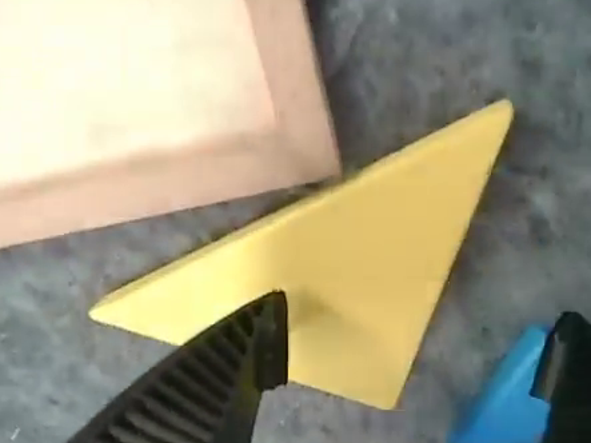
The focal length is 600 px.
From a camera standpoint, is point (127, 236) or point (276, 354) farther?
point (127, 236)

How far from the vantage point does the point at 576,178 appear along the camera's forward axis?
121mm

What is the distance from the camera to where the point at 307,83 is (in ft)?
0.37

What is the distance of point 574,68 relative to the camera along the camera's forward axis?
0.378 ft

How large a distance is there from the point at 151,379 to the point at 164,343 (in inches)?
1.84

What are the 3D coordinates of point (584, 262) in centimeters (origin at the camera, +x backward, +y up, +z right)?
(-12.7, -0.9, 6.1)

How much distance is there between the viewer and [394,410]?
0.14 metres

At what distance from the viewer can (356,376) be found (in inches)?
5.35

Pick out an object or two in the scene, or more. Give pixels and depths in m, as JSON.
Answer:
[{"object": "yellow triangle", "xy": [334, 259], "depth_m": 0.127}]

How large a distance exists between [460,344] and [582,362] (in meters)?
0.04

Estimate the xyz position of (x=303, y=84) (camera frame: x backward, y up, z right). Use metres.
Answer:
(-0.113, 0.026, 0.002)

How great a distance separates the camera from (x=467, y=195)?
118 mm

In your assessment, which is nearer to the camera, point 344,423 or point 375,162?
point 375,162

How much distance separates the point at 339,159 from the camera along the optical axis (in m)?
0.12

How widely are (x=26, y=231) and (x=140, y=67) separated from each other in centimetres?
4.4

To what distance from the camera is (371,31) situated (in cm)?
11.7

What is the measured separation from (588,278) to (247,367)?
75 mm
